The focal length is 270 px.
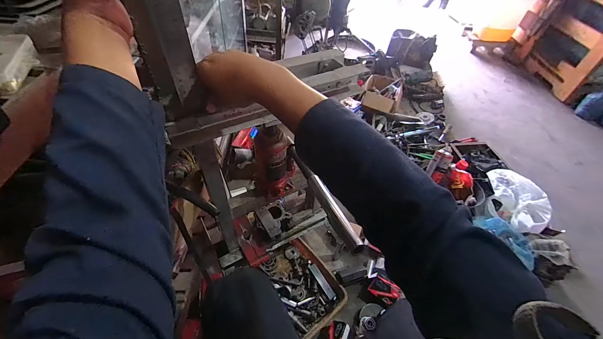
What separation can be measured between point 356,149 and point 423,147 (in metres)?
1.326

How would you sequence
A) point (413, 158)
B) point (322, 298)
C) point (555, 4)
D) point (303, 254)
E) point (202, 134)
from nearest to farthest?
1. point (202, 134)
2. point (322, 298)
3. point (303, 254)
4. point (413, 158)
5. point (555, 4)

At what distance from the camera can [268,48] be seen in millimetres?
2061

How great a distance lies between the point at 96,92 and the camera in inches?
10.77

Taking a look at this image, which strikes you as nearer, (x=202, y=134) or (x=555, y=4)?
(x=202, y=134)

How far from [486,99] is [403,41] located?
75.5 centimetres

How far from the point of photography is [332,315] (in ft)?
2.823

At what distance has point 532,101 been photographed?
6.231 ft

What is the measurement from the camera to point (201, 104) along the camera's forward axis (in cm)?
41.9

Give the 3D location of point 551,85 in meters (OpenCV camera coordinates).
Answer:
(1.957, -0.654, 2.093)

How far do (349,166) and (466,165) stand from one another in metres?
0.913

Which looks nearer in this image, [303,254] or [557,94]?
[303,254]

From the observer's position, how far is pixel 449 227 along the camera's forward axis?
0.264 m

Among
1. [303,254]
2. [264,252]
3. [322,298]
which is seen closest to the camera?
[264,252]

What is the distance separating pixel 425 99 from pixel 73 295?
6.834 ft

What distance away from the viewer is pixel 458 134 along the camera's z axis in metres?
1.974

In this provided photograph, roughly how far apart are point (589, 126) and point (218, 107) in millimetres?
2174

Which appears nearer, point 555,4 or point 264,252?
point 264,252

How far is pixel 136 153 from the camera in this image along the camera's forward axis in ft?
0.885

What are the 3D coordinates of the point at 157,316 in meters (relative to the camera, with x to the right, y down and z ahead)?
(-0.113, 0.116, 0.210)

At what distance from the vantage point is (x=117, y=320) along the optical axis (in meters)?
0.189

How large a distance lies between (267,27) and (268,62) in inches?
68.56

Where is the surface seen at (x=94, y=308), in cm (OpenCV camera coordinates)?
(-14.3, 9.6, 18.6)
